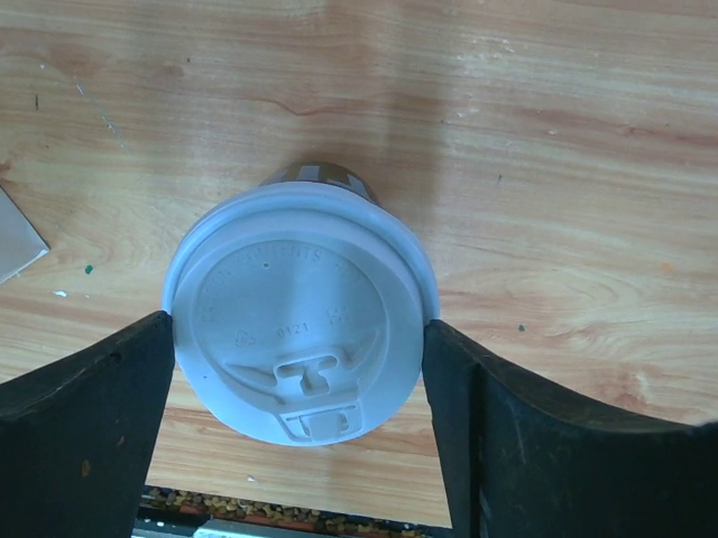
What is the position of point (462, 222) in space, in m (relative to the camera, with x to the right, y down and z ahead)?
(0.050, -0.023, 0.240)

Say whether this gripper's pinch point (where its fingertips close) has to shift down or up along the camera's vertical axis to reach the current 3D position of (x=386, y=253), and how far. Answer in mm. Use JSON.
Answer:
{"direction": "up", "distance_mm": 21}

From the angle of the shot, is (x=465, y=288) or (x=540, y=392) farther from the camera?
(x=465, y=288)

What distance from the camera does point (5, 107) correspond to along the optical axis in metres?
0.218

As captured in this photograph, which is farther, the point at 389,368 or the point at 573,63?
the point at 573,63

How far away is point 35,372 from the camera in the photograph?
91 millimetres

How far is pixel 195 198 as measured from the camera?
0.773ft

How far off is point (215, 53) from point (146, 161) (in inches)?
2.47

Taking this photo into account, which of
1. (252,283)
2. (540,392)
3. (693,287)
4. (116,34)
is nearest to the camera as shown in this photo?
(540,392)

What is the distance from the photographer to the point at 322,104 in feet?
0.717

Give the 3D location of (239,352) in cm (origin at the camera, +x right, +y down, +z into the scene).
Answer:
(-3.7, 2.6, 14.5)

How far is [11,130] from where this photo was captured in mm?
222

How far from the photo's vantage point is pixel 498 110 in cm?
22.0

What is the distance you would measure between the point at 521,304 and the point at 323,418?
144mm

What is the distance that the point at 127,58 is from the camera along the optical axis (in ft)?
0.690

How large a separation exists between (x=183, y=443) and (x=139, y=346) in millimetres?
209

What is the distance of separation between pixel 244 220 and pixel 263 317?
30 mm

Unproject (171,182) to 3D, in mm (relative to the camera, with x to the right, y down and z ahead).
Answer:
(-94, -43, 232)

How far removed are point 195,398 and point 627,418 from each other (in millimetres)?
255

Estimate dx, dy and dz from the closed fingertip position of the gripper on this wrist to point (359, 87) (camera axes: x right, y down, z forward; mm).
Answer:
(19, -98, 68)

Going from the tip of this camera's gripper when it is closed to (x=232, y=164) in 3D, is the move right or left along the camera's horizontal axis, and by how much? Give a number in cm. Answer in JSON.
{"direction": "left", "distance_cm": 4.2}

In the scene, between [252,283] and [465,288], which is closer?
[252,283]

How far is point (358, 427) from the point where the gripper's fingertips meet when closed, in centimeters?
3.9

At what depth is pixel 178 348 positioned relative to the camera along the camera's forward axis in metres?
0.143

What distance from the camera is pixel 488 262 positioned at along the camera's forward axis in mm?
248

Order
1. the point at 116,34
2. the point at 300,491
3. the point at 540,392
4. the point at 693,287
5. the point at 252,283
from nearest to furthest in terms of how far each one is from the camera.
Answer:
the point at 540,392, the point at 252,283, the point at 116,34, the point at 693,287, the point at 300,491

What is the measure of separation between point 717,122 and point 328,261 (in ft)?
0.648
